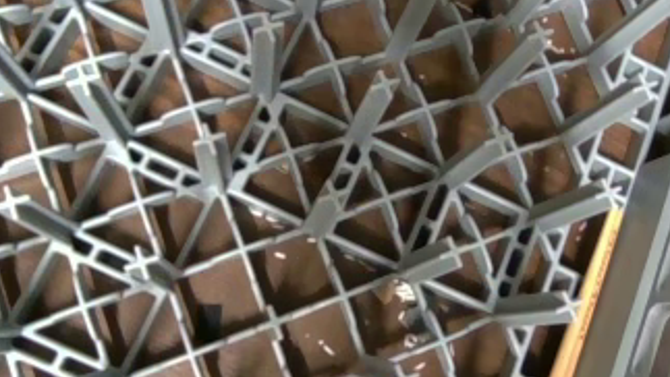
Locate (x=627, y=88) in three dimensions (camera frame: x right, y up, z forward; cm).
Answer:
(13.7, 4.7, 30.8)

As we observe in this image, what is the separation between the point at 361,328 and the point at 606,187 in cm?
14.1

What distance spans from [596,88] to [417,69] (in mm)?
106

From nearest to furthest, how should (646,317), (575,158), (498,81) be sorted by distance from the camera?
1. (646,317)
2. (498,81)
3. (575,158)

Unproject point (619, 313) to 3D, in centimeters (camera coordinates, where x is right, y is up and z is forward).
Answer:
(13.9, -6.1, 32.1)

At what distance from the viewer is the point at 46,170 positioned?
1.082 feet

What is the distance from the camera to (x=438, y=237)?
0.349 meters

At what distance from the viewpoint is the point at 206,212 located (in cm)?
33.3

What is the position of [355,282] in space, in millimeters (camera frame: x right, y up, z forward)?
(11, -48, 344)

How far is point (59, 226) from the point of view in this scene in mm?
316

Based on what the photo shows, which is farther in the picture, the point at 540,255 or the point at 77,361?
the point at 540,255

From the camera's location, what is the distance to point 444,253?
33.2 cm

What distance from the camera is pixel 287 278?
0.344 m

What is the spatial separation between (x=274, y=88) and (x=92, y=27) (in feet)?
0.331

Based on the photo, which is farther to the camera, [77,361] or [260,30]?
[77,361]

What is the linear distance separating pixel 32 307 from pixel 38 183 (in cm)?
6.0

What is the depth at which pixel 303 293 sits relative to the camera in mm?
342

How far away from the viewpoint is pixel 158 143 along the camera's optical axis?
0.343m

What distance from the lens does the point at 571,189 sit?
0.366 metres

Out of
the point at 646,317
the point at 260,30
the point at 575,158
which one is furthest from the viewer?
the point at 575,158

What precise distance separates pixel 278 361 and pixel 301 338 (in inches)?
0.61

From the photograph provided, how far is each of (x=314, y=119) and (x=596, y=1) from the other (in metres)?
0.189

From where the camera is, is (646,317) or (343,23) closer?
(646,317)
